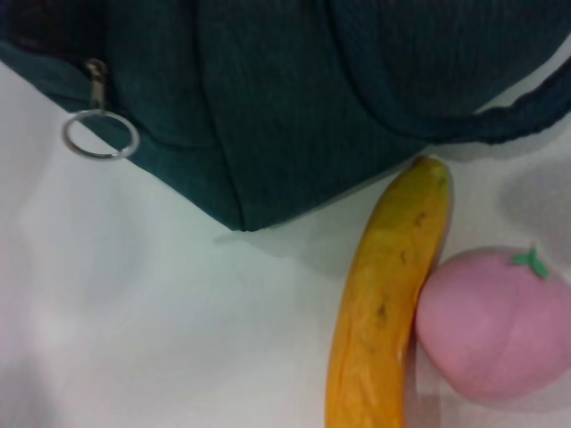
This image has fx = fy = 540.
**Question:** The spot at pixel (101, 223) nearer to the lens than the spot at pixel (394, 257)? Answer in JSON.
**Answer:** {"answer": false}

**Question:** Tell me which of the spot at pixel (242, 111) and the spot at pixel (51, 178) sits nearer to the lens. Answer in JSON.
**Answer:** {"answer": "spot at pixel (242, 111)"}

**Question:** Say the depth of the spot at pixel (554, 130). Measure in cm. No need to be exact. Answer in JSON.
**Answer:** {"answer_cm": 27}

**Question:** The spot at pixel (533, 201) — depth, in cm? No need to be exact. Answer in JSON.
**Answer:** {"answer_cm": 26}

